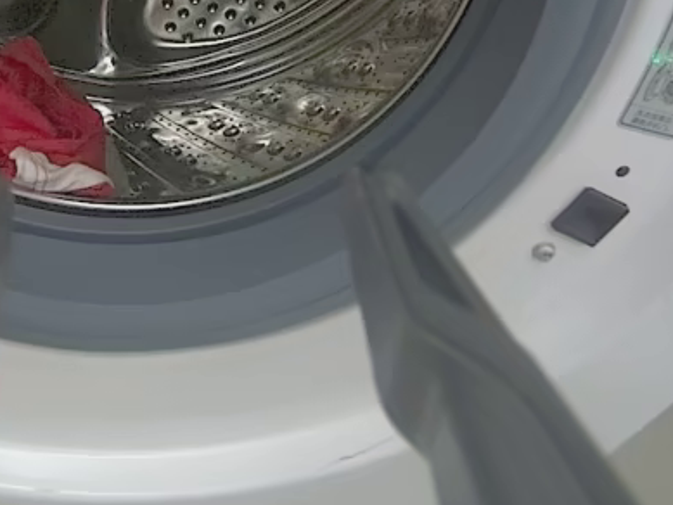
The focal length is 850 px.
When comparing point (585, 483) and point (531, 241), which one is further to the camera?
point (531, 241)

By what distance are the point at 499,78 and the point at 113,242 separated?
0.632ft

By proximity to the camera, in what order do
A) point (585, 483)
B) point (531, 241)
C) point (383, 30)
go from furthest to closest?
point (383, 30), point (531, 241), point (585, 483)

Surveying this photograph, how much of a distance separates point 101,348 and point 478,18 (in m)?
0.21

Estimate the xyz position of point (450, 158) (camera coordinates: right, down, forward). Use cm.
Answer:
(4.3, -3.7, 33.9)

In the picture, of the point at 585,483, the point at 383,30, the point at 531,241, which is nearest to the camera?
the point at 585,483

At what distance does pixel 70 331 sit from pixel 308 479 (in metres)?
0.14

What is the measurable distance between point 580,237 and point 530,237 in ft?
0.07

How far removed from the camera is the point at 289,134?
64.1cm

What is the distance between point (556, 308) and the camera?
38.8 centimetres

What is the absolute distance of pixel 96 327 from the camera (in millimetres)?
363

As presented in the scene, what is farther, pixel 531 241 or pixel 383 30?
pixel 383 30

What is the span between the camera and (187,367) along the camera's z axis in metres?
0.39

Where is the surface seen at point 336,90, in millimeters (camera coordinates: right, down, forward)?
(0, -124, 652)

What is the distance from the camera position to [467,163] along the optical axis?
0.33 meters

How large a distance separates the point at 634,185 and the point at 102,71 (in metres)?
0.48

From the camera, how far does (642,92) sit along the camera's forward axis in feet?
1.07

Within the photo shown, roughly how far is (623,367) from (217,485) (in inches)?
7.47

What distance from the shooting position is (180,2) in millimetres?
680

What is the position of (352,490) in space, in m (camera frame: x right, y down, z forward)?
(0.005, 0.112, 0.429)

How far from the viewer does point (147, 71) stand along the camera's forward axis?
71.0cm

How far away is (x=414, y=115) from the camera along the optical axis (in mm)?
384
